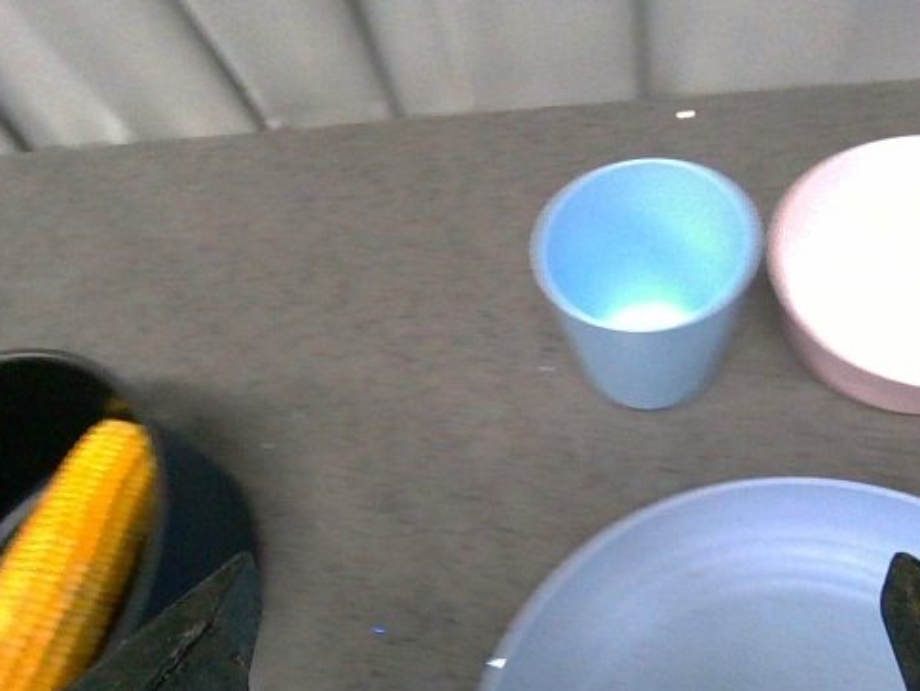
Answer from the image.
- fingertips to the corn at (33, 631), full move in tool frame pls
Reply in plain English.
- Move 18.6 cm to the left, 15.1 cm down and 13.0 cm forward.
